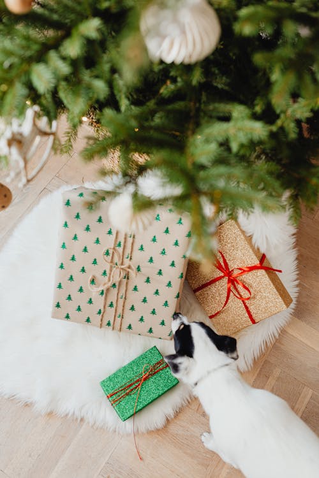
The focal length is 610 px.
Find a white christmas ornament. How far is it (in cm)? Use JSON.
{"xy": [127, 215], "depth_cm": 100.6}
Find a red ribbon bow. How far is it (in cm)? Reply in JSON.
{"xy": [235, 282], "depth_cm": 134.1}
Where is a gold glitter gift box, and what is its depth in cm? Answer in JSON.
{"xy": [237, 283], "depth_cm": 134.2}
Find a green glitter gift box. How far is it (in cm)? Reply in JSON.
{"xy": [138, 383], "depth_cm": 139.1}
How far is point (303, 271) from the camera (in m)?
1.479
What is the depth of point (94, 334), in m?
1.439
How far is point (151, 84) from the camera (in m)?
1.127
